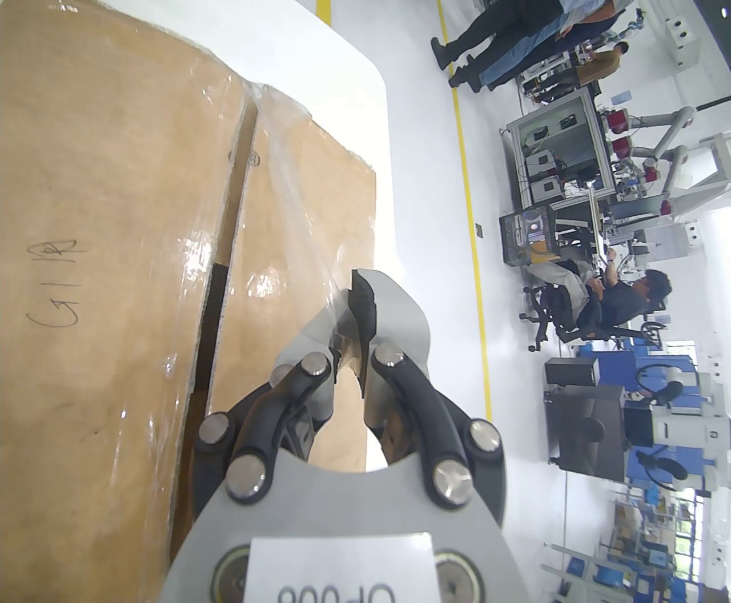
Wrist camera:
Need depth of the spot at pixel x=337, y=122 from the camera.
~46.6 cm
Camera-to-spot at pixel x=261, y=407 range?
~7.1 cm
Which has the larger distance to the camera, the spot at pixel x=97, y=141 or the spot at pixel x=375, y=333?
The spot at pixel x=97, y=141
